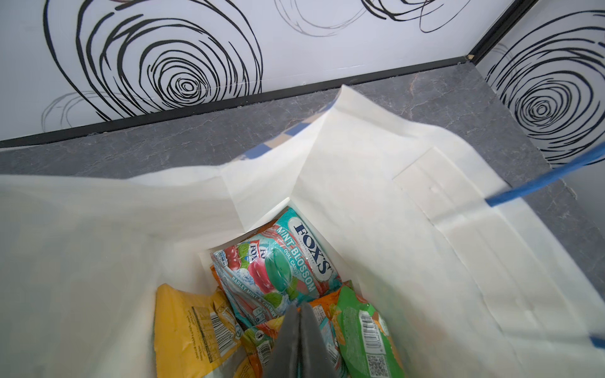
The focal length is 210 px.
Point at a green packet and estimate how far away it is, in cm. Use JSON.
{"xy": [368, 352], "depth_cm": 21.6}
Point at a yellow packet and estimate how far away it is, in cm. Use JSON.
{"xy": [198, 331], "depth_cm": 18.2}
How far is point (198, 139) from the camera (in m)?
0.39
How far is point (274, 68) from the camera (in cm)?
43.9
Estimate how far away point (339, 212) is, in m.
0.23
